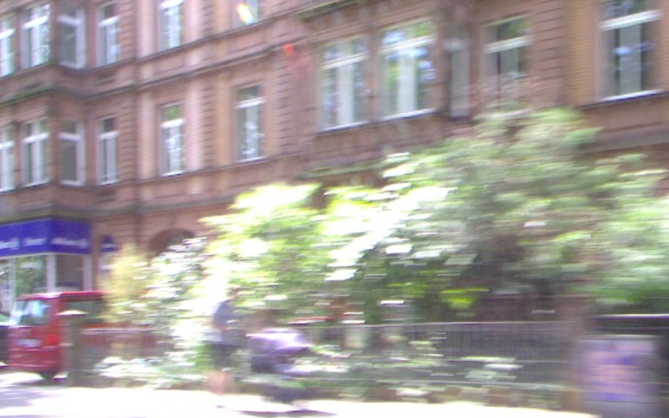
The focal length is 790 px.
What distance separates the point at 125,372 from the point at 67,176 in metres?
15.1

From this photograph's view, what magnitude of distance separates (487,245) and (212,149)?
530 inches

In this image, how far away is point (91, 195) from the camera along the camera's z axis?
28.8m

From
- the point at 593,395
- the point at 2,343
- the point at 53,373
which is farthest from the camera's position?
the point at 2,343

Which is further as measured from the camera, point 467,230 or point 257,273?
point 257,273

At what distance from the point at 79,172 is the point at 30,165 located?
5.53 feet

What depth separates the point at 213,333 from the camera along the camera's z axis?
12.3 metres

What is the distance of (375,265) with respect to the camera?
1398 cm

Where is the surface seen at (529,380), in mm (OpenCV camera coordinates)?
(2913, 2456, 11389)

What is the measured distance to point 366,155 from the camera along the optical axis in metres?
19.0

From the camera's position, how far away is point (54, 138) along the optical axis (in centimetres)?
2821

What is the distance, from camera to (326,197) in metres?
20.2

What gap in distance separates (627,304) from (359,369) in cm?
457

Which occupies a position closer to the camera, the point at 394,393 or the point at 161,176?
the point at 394,393

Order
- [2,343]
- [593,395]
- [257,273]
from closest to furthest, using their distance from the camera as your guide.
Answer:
[593,395] < [257,273] < [2,343]

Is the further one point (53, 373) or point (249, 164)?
point (249, 164)

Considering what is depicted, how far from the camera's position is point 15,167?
97.0 feet

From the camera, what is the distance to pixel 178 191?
2599 centimetres

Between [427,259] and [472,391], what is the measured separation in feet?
8.26

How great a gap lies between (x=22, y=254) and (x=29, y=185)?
88.8 inches

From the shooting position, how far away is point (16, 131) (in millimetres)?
29678

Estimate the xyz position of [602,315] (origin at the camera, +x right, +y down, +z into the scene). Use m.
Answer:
(3.60, 1.34, 10.14)

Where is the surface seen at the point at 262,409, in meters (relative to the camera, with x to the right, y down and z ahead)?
(-1.03, 2.80, 11.61)
